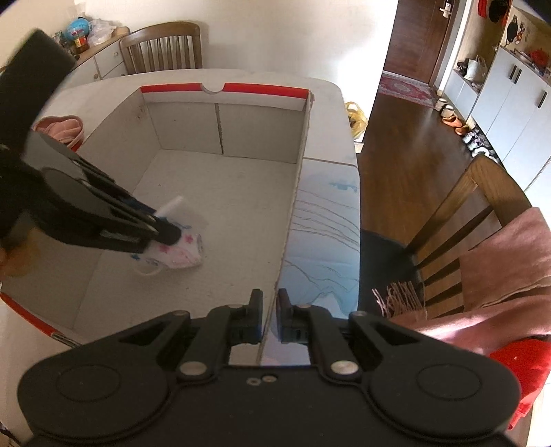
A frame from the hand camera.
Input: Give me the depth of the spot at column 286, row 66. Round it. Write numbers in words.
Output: One hundred three centimetres
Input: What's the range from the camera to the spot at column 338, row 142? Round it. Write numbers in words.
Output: Thirty-four centimetres
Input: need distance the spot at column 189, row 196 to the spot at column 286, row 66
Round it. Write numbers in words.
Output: One hundred eight centimetres
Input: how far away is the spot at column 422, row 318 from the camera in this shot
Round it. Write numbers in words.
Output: Forty-nine centimetres
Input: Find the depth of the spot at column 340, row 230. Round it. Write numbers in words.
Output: Twenty-seven centimetres
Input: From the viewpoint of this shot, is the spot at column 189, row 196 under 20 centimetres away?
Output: No
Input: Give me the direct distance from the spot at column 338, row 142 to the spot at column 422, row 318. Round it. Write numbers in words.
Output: Forty-three centimetres
